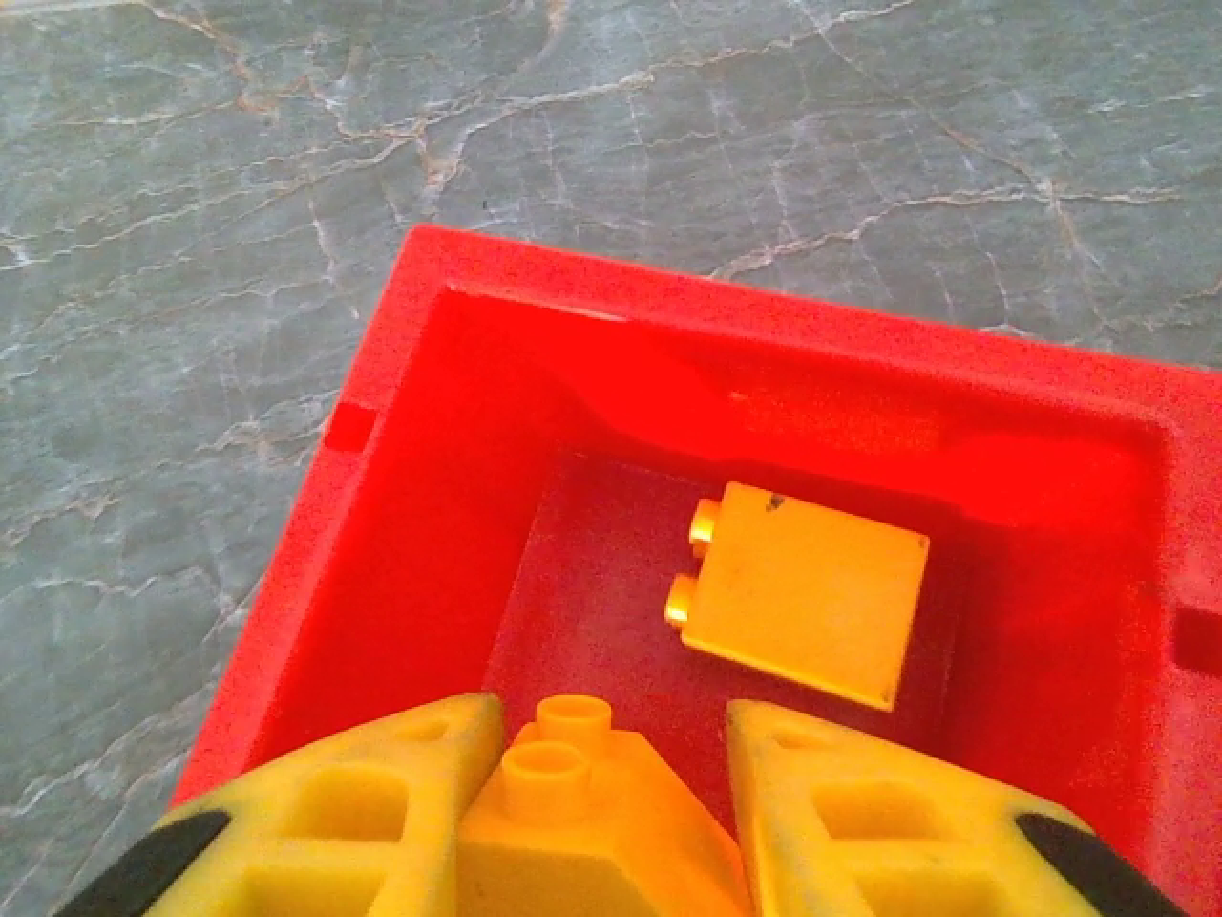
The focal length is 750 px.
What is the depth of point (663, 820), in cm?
7.8
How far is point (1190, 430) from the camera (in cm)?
9.1
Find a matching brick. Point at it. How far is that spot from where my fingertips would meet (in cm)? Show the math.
Where the fingertips would meet: pixel (621, 733), depth ≈ 9.3 cm
Matching brick: pixel (802, 595), depth ≈ 13.5 cm
Ahead = object depth − fingertip depth = 13.5 − 9.3 = 4.2 cm
Right of the fingertips ≈ 3.3 cm
Down from the fingertips ≈ -0.9 cm
Straight-line distance = √(ahead² + right² + down²) = √(4.2² + 3.3² + (-0.9)²) = 5.4 cm
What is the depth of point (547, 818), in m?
0.069
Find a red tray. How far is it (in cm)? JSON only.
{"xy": [346, 575], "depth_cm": 10.5}
